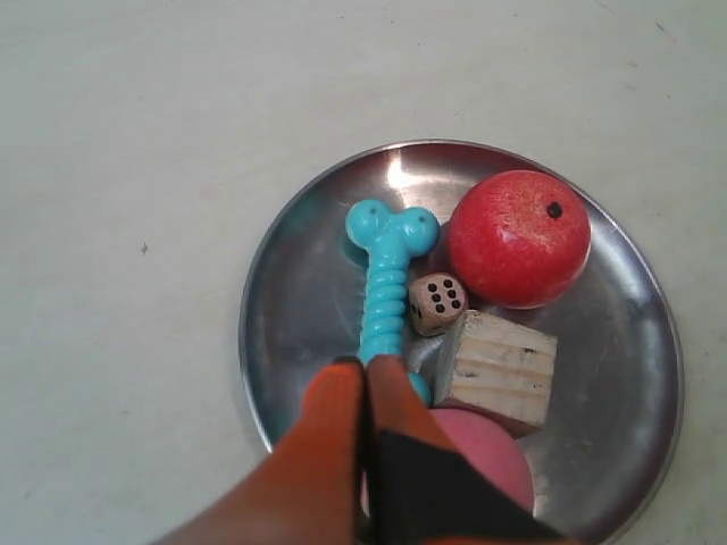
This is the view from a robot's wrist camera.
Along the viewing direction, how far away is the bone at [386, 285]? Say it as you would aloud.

Thirteen inches

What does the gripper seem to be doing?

Reaching for an item on the plate

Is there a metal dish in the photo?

Yes, there is.

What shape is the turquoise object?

It is shaped like a bone, with a twisted middle and rounded knobs at the end.

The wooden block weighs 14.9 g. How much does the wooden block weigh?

14.9 g

